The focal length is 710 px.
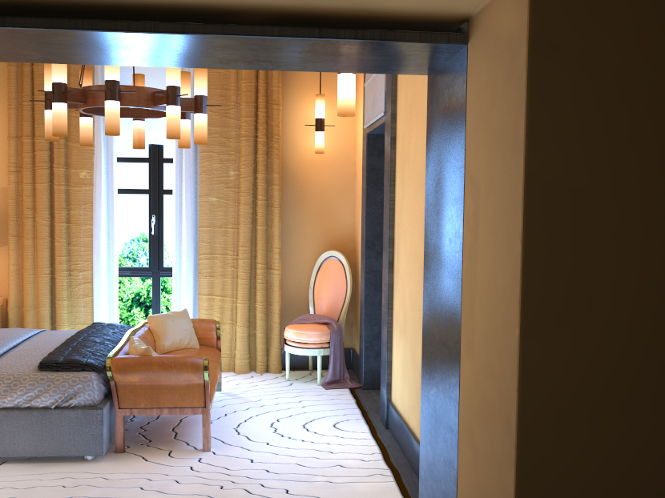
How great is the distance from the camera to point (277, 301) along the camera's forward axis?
6522 mm

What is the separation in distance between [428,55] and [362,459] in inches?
103

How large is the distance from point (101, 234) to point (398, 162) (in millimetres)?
3012

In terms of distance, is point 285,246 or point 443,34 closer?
point 443,34

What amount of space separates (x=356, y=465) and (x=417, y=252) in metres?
1.31

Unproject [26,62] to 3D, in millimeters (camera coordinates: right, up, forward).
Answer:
(-1239, 756, 2855)

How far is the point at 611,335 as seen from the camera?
6.61 ft

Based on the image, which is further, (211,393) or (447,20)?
(211,393)

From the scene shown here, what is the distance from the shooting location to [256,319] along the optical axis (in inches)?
256

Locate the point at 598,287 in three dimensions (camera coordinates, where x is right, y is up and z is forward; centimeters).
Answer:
(75, -11, 200)

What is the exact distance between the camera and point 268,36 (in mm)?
2405

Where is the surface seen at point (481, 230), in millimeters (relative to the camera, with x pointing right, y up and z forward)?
(485, 61, 2324)

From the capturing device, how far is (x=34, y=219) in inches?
247

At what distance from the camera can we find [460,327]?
2544 millimetres

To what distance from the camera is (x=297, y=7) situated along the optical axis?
2.36m

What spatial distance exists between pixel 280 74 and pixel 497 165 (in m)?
4.56

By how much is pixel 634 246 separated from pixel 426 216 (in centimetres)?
115

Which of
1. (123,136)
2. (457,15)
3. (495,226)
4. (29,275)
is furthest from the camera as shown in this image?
(123,136)

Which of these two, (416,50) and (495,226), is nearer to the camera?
(495,226)

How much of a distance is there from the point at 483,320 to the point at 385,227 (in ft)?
9.01

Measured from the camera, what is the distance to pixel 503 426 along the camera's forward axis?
2.10 m

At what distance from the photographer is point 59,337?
5201 mm

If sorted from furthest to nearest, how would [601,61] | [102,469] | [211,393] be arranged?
[211,393], [102,469], [601,61]
